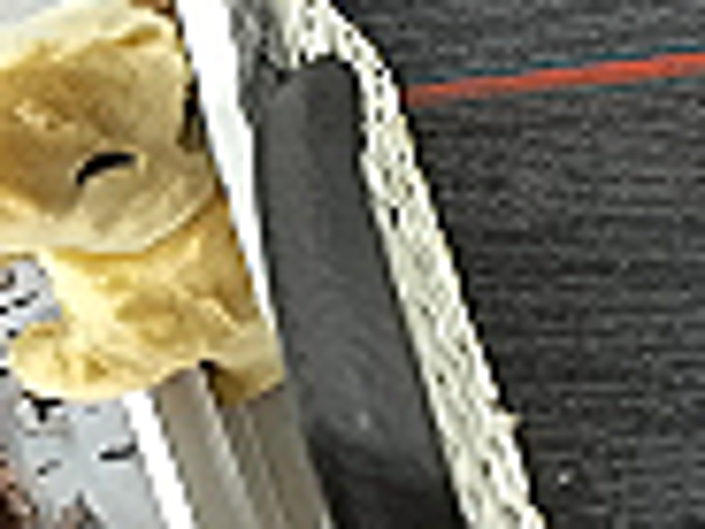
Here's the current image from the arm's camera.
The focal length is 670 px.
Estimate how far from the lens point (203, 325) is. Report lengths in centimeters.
Approx. 18.0 cm.
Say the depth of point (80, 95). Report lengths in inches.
Approx. 4.9 in.
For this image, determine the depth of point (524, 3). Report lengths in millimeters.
Approx. 289 mm.
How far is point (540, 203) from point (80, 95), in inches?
Approx. 8.0 in.
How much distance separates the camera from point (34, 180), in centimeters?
Approx. 12.1 cm.
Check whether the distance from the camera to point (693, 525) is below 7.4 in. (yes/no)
No.
